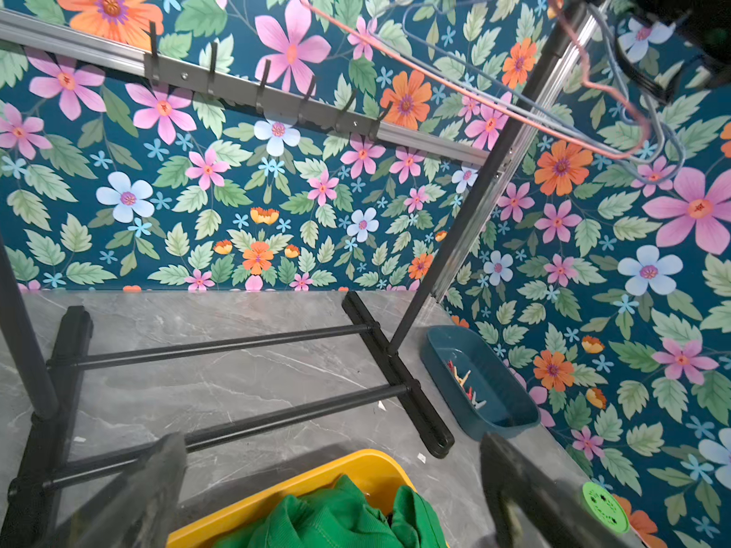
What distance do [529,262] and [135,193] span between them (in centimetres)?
87.9

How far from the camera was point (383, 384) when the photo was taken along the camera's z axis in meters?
0.63

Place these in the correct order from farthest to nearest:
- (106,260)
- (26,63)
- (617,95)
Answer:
(617,95), (106,260), (26,63)

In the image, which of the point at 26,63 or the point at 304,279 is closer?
the point at 26,63

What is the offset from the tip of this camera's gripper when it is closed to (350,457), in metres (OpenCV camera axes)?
(-0.013, 0.182, 0.318)

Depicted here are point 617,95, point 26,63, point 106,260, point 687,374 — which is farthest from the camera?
point 617,95

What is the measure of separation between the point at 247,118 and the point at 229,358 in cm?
40.6

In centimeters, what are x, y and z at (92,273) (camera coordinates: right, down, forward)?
(-52.9, -0.1, 54.4)

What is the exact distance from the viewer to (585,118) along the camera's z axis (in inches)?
27.74

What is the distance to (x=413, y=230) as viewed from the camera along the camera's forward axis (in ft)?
2.81

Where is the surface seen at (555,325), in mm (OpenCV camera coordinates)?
(441, 115, 762)

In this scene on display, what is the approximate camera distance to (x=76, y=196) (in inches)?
18.56

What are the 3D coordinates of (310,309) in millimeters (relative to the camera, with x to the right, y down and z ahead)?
(-137, 81, 736)

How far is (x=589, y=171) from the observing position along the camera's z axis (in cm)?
69.9

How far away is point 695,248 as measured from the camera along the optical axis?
1.876 ft

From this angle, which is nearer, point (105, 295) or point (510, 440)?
point (105, 295)

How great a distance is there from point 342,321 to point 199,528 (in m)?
0.48

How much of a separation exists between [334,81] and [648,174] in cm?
60.3

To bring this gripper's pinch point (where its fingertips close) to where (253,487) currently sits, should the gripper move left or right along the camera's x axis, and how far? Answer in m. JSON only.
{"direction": "left", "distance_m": 0.144}

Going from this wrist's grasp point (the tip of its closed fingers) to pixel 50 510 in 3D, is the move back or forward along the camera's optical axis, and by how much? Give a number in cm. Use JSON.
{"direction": "forward", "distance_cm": 20.1}

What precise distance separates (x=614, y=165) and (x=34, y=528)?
1.01 metres

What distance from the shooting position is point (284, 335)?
620mm

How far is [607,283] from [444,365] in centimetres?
36.7

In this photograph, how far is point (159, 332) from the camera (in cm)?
53.0

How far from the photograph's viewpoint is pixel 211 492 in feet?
1.24

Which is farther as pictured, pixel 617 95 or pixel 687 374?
pixel 617 95

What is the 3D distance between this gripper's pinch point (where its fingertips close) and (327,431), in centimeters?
45.7
